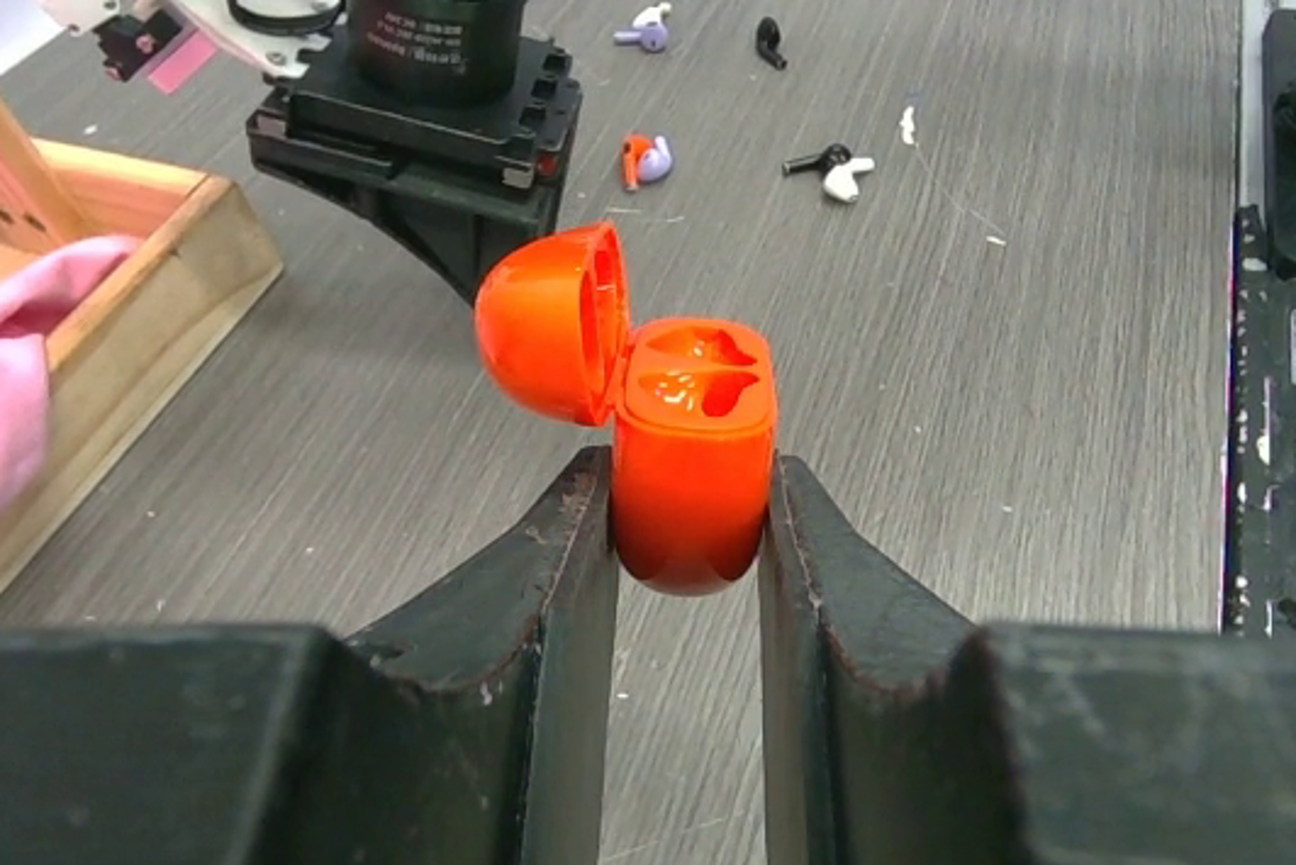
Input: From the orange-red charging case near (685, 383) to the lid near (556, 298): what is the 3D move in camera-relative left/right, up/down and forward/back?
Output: 15 millimetres to the left, 10 millimetres up, 8 millimetres back
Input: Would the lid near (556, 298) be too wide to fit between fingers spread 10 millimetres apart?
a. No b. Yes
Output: b
